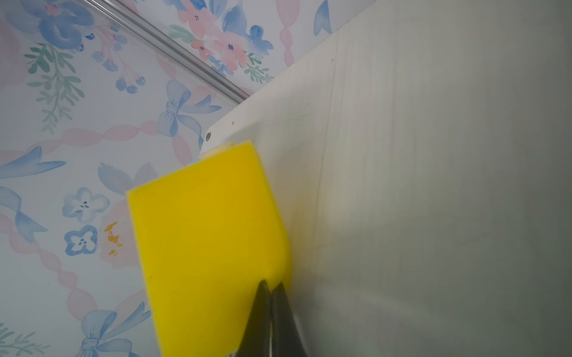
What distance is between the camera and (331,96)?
0.122m

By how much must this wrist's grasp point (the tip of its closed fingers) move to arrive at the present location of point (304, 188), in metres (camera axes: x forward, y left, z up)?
(0.021, -0.020, 0.045)

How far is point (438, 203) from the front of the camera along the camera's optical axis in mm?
66

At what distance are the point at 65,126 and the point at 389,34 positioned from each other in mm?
583

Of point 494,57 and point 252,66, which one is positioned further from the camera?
point 252,66

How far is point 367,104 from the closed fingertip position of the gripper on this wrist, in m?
0.098

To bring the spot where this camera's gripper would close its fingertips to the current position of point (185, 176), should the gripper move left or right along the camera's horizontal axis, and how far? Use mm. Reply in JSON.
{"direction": "left", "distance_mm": 35}

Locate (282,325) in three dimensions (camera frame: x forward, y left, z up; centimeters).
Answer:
(6.5, -0.4, -4.5)

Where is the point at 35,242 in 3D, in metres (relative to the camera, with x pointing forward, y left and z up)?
(0.395, 0.467, -0.118)

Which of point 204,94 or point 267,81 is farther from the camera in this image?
point 204,94

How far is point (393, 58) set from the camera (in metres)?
0.096

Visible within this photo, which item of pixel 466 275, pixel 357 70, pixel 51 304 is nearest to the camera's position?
pixel 466 275

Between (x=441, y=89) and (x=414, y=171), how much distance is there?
0.103ft

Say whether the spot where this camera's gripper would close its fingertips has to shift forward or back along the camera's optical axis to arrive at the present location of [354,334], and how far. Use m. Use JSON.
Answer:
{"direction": "back", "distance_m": 0.021}

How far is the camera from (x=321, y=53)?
14.4 cm

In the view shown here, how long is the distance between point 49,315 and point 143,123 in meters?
0.429

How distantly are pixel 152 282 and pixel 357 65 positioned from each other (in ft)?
0.456

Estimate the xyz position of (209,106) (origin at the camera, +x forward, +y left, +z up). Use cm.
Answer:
(60.0, 18.4, 20.1)

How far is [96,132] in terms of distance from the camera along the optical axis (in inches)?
17.62

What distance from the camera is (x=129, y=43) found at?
1.578 feet

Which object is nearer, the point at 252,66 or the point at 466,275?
the point at 466,275

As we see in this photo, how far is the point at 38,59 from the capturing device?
39.4 centimetres

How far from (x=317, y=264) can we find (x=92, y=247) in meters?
0.560

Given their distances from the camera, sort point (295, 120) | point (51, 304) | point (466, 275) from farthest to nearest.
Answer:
point (51, 304) → point (295, 120) → point (466, 275)

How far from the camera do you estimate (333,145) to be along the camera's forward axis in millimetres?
109

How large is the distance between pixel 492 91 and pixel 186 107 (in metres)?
0.607

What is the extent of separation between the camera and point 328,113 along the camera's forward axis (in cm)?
12.0
